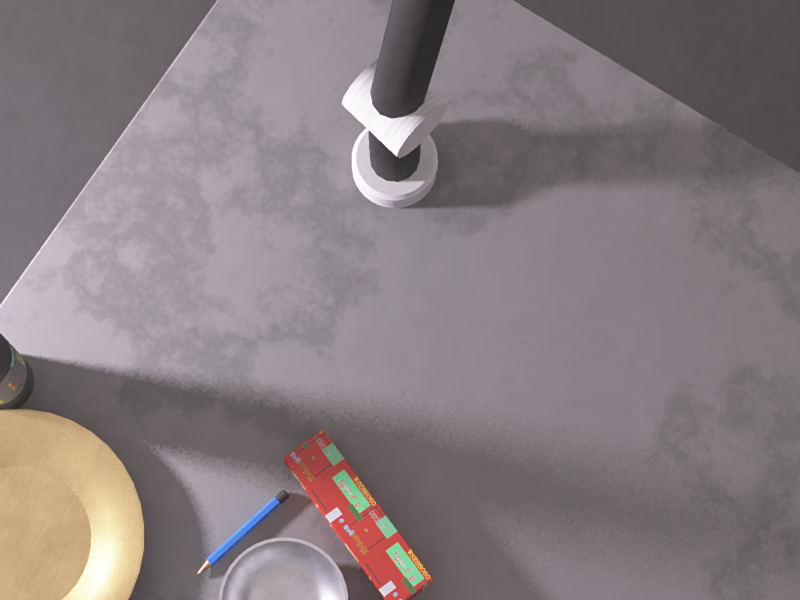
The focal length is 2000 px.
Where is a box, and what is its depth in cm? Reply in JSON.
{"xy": [358, 519], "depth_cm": 187.3}
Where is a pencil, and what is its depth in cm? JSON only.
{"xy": [245, 530], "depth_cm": 189.8}
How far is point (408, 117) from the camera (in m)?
1.762
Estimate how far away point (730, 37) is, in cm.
268.4
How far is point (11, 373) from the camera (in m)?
1.836
